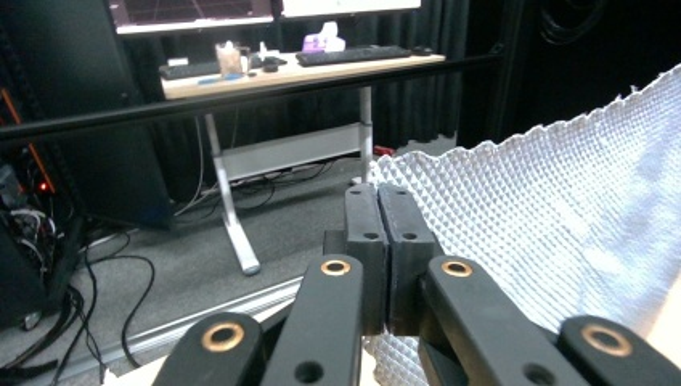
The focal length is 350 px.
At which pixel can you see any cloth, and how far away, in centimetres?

column 554, row 217, 18.4 cm

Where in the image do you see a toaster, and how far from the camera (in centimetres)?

No toaster in view, so I can't say.

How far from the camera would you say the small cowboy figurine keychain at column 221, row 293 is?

There isn't a small cowboy figurine keychain in this view.

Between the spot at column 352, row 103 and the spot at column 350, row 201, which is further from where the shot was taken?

The spot at column 352, row 103

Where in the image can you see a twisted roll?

I can't answer that: there isn't a twisted roll in the photo.

